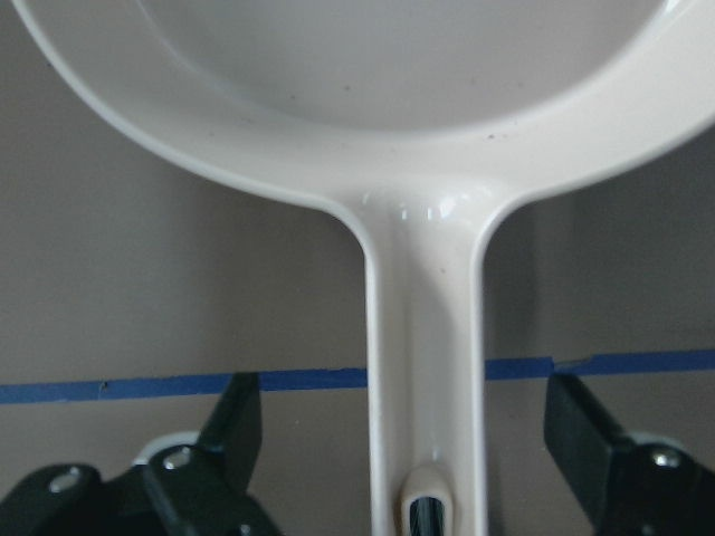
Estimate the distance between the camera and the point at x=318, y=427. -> 221 mm
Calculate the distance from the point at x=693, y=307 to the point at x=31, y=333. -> 269 mm
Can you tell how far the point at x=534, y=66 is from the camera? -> 183 mm
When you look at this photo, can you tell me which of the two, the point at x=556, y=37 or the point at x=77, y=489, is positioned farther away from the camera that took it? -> The point at x=556, y=37
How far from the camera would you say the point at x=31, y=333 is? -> 212 mm
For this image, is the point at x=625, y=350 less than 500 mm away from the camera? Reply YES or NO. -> YES
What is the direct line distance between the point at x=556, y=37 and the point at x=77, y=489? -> 191 mm
